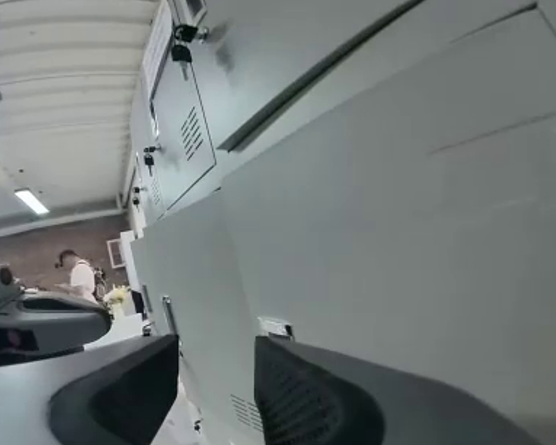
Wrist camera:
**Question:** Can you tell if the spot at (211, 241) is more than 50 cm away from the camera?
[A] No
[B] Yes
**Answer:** [A] No

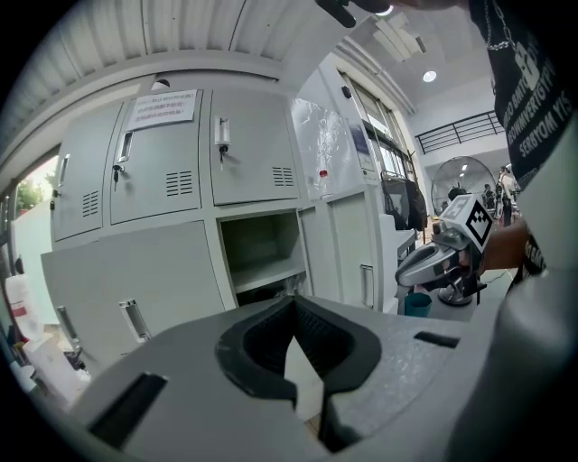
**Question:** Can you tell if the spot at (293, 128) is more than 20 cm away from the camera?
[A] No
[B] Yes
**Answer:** [B] Yes

